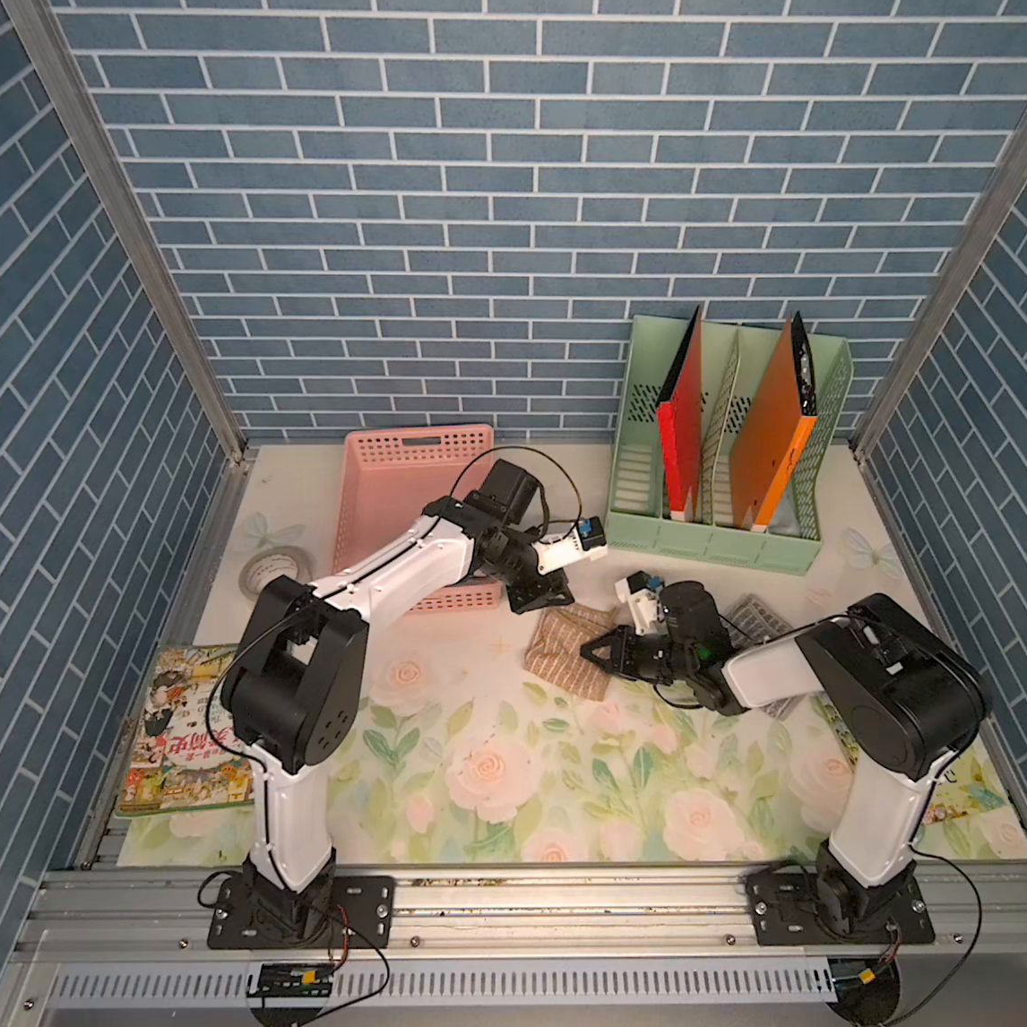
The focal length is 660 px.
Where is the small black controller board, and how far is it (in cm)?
(272, 978), 72.6 cm
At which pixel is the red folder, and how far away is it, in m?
(679, 403), 0.888 m
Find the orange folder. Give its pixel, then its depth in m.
(770, 439), 0.881 m
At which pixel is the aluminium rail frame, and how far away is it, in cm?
(97, 948), 73.3 cm
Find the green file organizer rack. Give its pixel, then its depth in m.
(734, 359), 1.051 m
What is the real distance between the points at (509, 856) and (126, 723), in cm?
57.4
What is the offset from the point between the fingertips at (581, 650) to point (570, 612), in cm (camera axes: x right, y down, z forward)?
-1.3, -4.9, 3.4
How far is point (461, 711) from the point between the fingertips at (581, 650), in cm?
19.0
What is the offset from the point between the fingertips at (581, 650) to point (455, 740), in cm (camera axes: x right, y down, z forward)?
-17.4, 10.3, -7.6
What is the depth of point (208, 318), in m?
1.062
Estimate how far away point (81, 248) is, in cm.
84.1
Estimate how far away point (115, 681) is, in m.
0.909
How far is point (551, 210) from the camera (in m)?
0.927
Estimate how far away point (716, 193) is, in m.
0.907
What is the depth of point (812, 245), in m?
0.969
